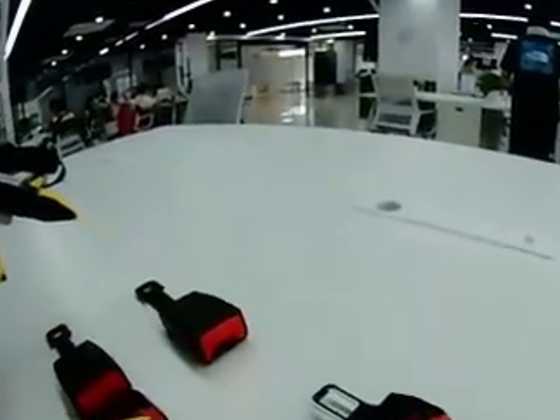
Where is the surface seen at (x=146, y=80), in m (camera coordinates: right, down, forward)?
(-2.491, -2.388, 6.129)

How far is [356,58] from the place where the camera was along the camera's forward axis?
19.541 feet

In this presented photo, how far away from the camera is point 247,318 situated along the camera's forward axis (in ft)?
1.13

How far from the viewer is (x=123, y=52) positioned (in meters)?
5.97

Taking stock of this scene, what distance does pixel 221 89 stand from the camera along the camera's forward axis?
1830 mm

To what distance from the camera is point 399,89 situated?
3.21m

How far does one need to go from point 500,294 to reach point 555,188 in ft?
1.73

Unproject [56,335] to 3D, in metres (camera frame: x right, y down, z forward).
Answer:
(-0.251, 0.122, 0.329)

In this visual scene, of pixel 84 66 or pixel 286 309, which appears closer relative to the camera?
pixel 286 309

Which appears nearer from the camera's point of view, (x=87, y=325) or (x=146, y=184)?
(x=87, y=325)

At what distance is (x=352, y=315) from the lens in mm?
330

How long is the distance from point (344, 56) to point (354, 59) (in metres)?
0.19

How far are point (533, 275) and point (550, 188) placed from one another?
1.451 ft

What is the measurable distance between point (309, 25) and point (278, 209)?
6626mm

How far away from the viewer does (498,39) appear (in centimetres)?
496.8

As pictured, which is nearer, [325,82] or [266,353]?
[266,353]

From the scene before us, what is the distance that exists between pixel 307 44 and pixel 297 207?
6.46 metres

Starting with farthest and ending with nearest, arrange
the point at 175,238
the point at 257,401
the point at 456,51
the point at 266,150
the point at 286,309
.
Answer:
the point at 456,51
the point at 266,150
the point at 175,238
the point at 286,309
the point at 257,401

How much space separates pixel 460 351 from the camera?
0.861ft

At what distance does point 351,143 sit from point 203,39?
6184 mm

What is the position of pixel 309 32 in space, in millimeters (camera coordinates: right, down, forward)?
(415, -3360, 6334)

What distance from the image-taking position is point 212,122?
1867 millimetres

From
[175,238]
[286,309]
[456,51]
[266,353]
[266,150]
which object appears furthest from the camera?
[456,51]
